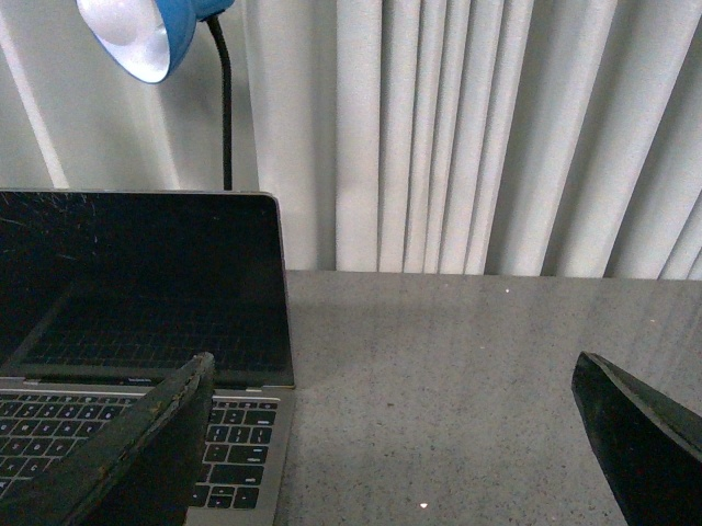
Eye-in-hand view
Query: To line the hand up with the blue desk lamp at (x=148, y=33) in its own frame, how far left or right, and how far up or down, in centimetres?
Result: Left by 17.5 cm; up by 5.9 cm.
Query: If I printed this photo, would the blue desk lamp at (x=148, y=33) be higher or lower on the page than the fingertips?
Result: Higher.
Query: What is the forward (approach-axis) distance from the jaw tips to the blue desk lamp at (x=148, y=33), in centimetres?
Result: 32.6 cm.
